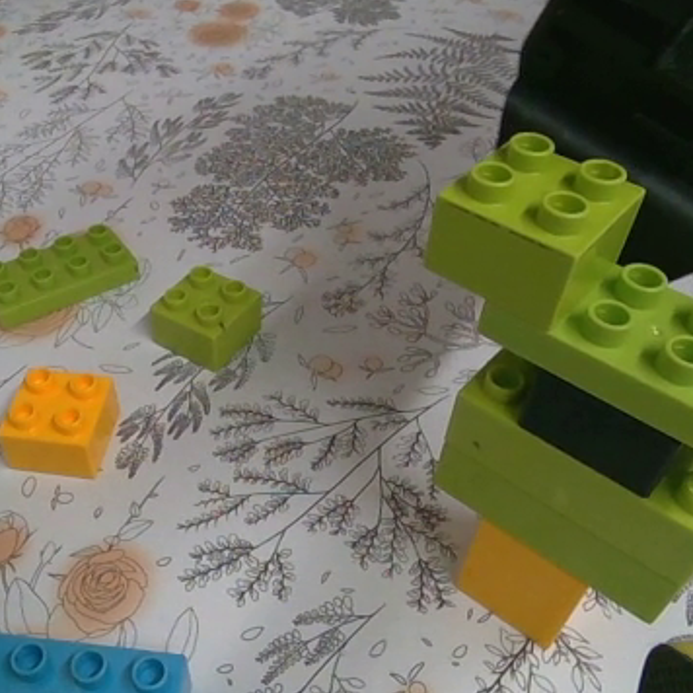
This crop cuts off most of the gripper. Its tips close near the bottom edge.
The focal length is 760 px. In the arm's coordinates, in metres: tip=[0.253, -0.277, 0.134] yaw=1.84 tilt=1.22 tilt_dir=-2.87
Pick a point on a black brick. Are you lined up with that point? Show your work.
Black brick: at (606, 440)
Where the gripper would land if lowered straight down: below the image
Error right in the image ≈ 0.071 m
Error up in the image ≈ 0.063 m
Image right, in the arm's axes = (cos(yaw), sin(yaw)) = (cos(1.84), sin(1.84)) = (-0.266, 0.964)
Image up, in the arm's axes = (-sin(yaw), cos(yaw)) = (-0.964, -0.266)
Move = error right * image right + error up * image up = 0.071 * (-0.266, 0.964) + 0.063 * (-0.964, -0.266) = (-0.080, 0.052) m
Goal = tip + move = (0.253, -0.277) + (-0.080, 0.052) = (0.173, -0.225) m
Length of the move = sqrt((-0.080)^2 + 0.052^2) = 0.095 m
Lined up (within 0.02 m)? 0.095 >= 0.02, so no
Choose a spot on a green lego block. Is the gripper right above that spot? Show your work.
Green lego block: at (674, 357)
Where the gripper would land if lowered straight down: below the image
Error right in the image ≈ 0.075 m
Error up in the image ≈ 0.060 m
Image right, in the arm's axes = (cos(yaw), sin(yaw)) = (cos(1.84), sin(1.84)) = (-0.266, 0.964)
Image up, in the arm's axes = (-sin(yaw), cos(yaw)) = (-0.964, -0.266)
Move = error right * image right + error up * image up = 0.075 * (-0.266, 0.964) + 0.060 * (-0.964, -0.266) = (-0.078, 0.056) m
Goal = tip + move = (0.253, -0.277) + (-0.078, 0.056) = (0.175, -0.221) m
Length of the move = sqrt((-0.078)^2 + 0.056^2) = 0.096 m
Lined up (within 0.02 m)? 0.096 >= 0.02, so no
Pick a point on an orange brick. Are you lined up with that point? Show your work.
Orange brick: at (57, 421)
Where the gripper would land if lowered straight down: below the image
Error right in the image ≈ -0.069 m
Error up in the image ≈ 0.130 m
Image right, in the arm's axes = (cos(yaw), sin(yaw)) = (cos(1.84), sin(1.84)) = (-0.266, 0.964)
Image up, in the arm's axes = (-sin(yaw), cos(yaw)) = (-0.964, -0.266)
Move = error right * image right + error up * image up = -0.069 * (-0.266, 0.964) + 0.130 * (-0.964, -0.266) = (-0.107, -0.101) m
Goal = tip + move = (0.253, -0.277) + (-0.107, -0.101) = (0.146, -0.378) m
Length of the move = sqrt((-0.107)^2 + (-0.101)^2) = 0.147 m
Lined up (within 0.02 m)? 0.147 >= 0.02, so no
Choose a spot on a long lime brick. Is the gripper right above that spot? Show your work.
Long lime brick: at (59, 275)
Where the gripper would land if lowered straight down: below the image
Error right in the image ≈ -0.086 m
Error up in the image ≈ 0.223 m
Image right, in the arm's axes = (cos(yaw), sin(yaw)) = (cos(1.84), sin(1.84)) = (-0.266, 0.964)
Image up, in the arm's axes = (-sin(yaw), cos(yaw)) = (-0.964, -0.266)
Move = error right * image right + error up * image up = -0.086 * (-0.266, 0.964) + 0.223 * (-0.964, -0.266) = (-0.192, -0.142) m
Goal = tip + move = (0.253, -0.277) + (-0.192, -0.142) = (0.061, -0.419) m
Length of the move = sqrt((-0.192)^2 + (-0.142)^2) = 0.239 m
Lined up (within 0.02 m)? 0.239 >= 0.02, so no
